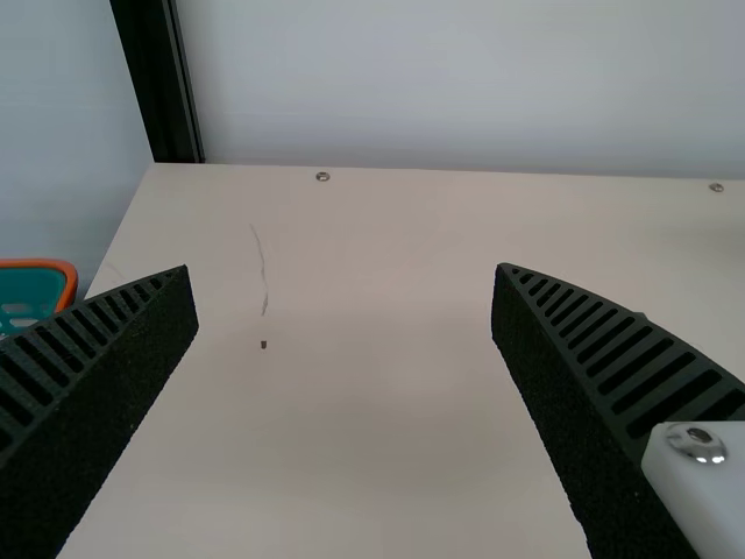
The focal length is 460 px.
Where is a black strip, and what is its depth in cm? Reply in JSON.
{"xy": [148, 26], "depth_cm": 36.8}
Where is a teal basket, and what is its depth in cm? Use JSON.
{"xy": [32, 291], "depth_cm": 40.5}
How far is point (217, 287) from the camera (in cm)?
34.0
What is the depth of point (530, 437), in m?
0.28
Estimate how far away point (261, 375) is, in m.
0.29
